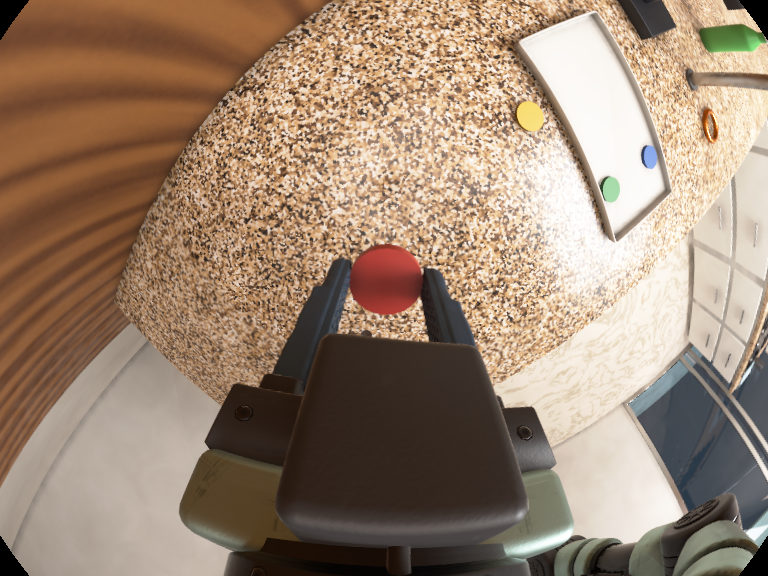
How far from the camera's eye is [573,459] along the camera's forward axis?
2.034m

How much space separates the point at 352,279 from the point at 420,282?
0.040 meters

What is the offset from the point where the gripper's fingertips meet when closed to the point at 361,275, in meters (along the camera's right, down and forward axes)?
(-0.015, 0.000, -0.009)

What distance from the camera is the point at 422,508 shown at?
0.023 meters

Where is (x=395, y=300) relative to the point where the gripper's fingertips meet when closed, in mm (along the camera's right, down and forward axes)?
(6, 15, -1)

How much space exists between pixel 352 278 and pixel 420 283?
0.132ft

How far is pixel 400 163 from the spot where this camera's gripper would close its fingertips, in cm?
23.1

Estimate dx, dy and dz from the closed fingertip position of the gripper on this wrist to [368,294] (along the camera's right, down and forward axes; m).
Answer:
(-0.011, 0.011, -0.003)

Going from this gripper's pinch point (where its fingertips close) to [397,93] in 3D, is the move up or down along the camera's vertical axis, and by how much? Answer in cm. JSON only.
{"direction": "up", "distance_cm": 24.2}

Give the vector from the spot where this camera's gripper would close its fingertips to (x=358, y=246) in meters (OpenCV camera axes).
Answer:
(-0.038, -0.052, 0.223)

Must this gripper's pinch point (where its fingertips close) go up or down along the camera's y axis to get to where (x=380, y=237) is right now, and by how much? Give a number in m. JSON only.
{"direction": "up", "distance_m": 0.064}

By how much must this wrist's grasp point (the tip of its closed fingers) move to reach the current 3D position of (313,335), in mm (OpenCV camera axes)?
(-27, 25, -72)

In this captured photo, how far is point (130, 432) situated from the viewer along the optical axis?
1.081 m

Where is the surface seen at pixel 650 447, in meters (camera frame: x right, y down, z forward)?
(2.603, 1.558, 1.440)

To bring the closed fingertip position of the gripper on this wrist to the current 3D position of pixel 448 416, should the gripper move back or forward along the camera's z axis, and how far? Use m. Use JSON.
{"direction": "back", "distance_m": 0.133}

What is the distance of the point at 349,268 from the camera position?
0.157m

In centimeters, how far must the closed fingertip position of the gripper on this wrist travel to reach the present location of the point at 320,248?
24.9

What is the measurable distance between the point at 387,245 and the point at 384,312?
0.042 meters

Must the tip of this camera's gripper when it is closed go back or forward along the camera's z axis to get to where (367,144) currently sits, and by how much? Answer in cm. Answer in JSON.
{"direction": "forward", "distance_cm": 15.7}

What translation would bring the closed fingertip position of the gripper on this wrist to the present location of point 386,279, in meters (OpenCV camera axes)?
(0.000, 0.003, -0.008)
